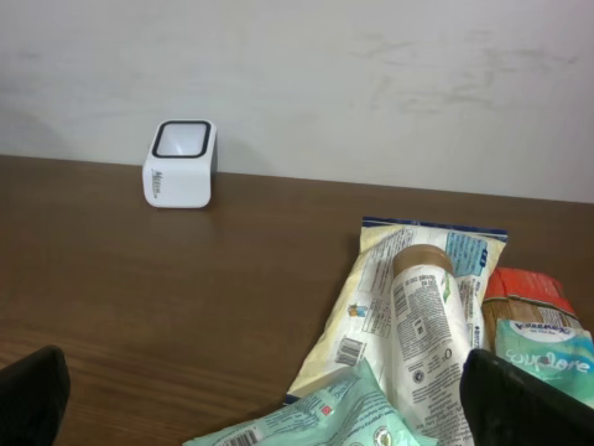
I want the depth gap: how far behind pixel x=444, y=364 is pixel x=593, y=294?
17.5 cm more distance.
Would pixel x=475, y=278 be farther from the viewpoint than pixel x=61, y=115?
Nope.
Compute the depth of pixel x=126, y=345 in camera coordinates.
32.2 cm, roughly.
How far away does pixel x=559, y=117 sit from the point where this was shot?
Its depth is about 56.4 cm.
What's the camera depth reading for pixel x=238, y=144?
Approximately 64.1 cm.
